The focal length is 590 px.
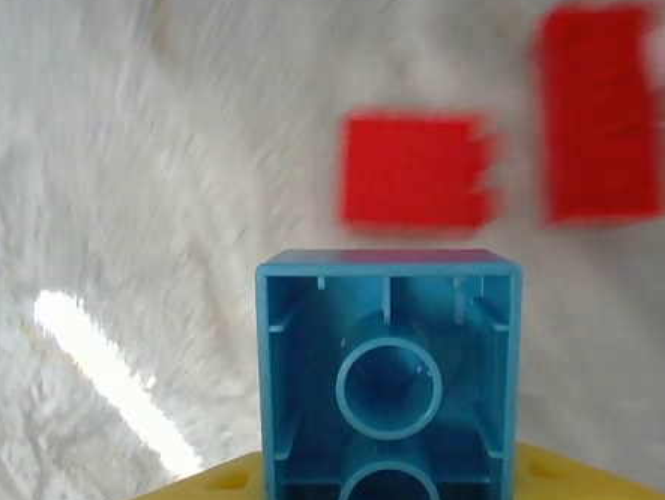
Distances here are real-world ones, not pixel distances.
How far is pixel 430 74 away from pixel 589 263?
0.081 m

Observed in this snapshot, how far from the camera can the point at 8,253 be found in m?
0.199

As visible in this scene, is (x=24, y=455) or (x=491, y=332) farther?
(x=24, y=455)

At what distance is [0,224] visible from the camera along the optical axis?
201 millimetres

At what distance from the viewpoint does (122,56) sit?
0.669ft

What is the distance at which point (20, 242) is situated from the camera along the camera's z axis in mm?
199

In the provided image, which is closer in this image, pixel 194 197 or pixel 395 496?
pixel 395 496

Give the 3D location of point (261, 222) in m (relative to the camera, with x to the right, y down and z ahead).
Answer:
(-0.022, -0.009, 0.192)

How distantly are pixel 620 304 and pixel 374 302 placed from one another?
13.2cm

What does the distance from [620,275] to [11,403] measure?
0.650ft

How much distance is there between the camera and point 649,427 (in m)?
0.173

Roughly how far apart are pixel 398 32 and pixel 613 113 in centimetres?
7.5

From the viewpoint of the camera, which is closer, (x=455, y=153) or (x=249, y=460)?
(x=249, y=460)

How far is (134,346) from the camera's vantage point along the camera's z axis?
19.2cm

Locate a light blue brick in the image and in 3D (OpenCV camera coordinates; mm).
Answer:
(388,410), at (7, 20, 74)

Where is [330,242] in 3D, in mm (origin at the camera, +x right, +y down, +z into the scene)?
(0, -2, 189)

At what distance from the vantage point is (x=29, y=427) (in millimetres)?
192

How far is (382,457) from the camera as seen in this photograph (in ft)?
0.231
